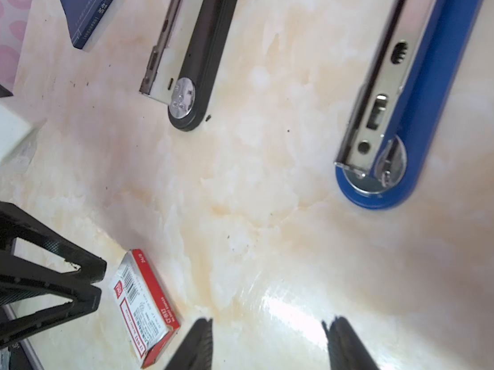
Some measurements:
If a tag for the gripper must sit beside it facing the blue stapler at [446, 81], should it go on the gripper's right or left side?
Right
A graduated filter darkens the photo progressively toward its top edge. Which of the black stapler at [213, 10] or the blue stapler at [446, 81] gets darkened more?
The black stapler
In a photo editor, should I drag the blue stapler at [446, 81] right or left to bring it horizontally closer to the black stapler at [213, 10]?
Left
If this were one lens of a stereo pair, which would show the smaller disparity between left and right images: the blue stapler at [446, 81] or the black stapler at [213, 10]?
The black stapler
